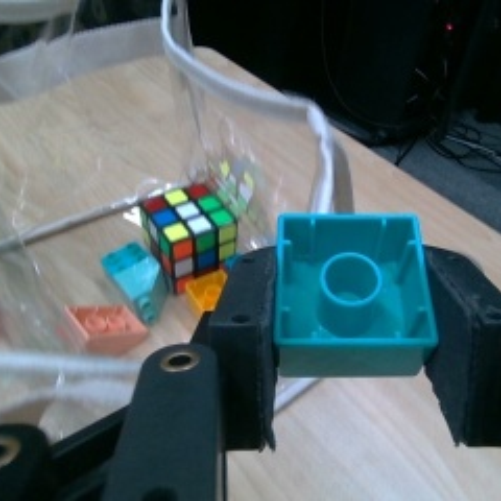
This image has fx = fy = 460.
Question: Teleop here, how wide is the teal building block at column 130, row 266 so I can set the jaws? I need it in m. No need to be exact.
Answer: About 0.03 metres.

Question: Give me the depth of the teal building block at column 130, row 266. I need it in m. No need to be exact.
Answer: About 0.34 metres.

